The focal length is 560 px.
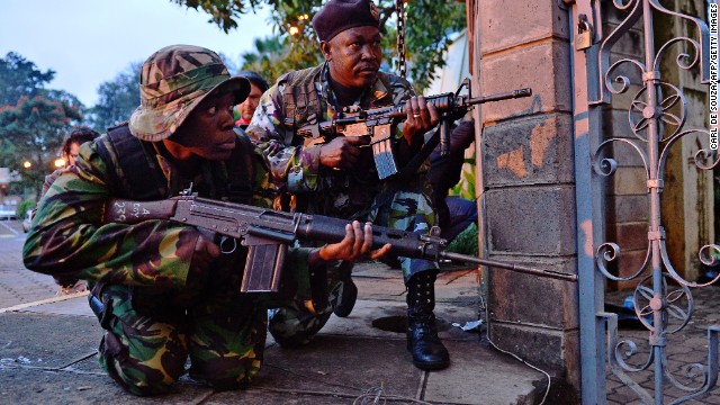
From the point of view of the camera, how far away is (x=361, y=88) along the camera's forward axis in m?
3.11

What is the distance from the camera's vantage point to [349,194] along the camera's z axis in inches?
118

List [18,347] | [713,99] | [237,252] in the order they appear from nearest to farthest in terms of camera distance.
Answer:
[713,99] < [237,252] < [18,347]

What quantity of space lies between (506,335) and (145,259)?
1.57 meters

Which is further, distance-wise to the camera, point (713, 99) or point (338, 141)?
point (338, 141)

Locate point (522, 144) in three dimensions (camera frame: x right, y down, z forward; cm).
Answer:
(70, -25, 241)

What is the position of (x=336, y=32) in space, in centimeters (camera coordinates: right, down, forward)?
(-12, -91, 298)

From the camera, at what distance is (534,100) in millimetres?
2348

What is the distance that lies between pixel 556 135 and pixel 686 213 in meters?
3.45

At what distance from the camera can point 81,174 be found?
2078 millimetres

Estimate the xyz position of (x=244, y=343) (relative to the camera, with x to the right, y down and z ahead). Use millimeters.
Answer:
(-464, 568, 2244)

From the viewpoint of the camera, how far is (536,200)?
2.37m

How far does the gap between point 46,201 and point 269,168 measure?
89 cm

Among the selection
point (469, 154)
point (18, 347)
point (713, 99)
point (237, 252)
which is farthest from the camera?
point (469, 154)

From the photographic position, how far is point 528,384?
7.06 feet

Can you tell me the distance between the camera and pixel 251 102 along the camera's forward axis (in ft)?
17.6

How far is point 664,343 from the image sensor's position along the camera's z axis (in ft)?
6.35

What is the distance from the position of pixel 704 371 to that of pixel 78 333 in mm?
2880

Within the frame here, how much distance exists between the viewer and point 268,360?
8.18ft

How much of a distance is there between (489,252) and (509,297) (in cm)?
22

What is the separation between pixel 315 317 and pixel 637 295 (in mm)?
1381

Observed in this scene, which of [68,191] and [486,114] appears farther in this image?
[486,114]
